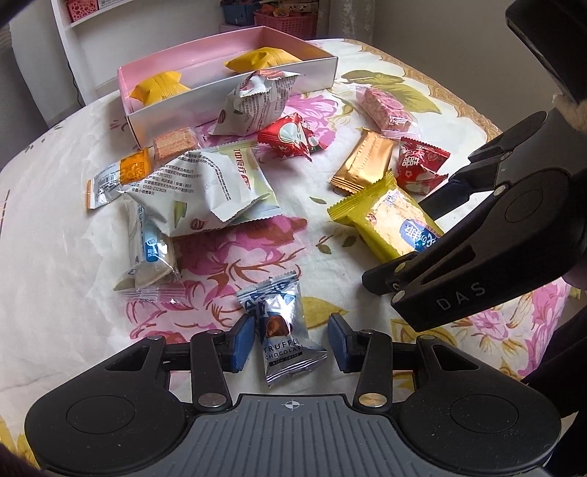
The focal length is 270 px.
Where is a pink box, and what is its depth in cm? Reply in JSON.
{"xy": [194, 102], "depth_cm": 23.3}
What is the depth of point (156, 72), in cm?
31.7
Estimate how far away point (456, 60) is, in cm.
62.5
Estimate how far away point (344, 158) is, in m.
0.24
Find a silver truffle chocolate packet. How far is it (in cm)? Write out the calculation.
Position in the image: (283, 330)
Endpoints: (263, 281), (299, 372)
Span in the image = sqrt((299 - 263)**2 + (372 - 281)**2) = 98 px
Actual span ~ 5.9 cm
Distance = focal length * actual span / span in the image = 270 * 5.9 / 98 = 16.3 cm
